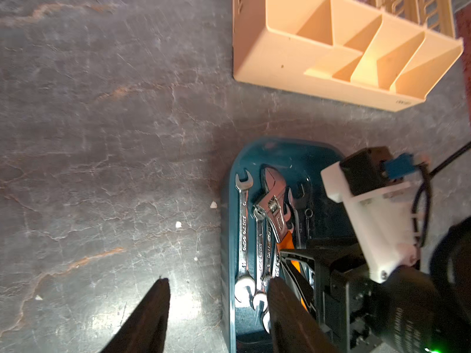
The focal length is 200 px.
How far is the fingertip position from the teal box at x=280, y=149? Give it in centimetres. approximately 18.0 centimetres
